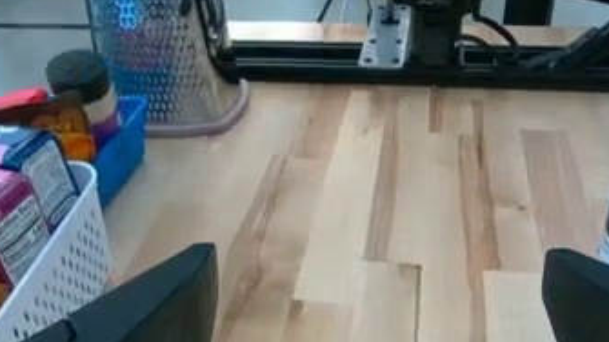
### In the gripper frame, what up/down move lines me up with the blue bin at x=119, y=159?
down by 4.3 in

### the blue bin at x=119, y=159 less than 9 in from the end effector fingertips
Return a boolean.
false

